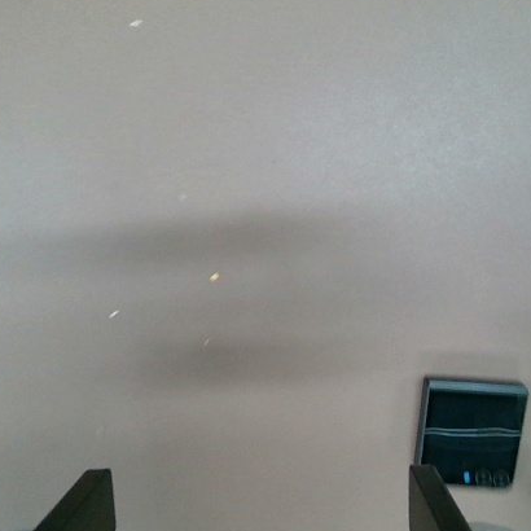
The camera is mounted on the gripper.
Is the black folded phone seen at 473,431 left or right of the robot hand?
Going by the photo, right.
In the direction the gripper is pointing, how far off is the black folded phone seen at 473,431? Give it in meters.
Estimated 0.199m.
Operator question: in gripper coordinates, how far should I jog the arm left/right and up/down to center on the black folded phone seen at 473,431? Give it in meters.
The gripper should go 0.145m to the right and 0.067m down.
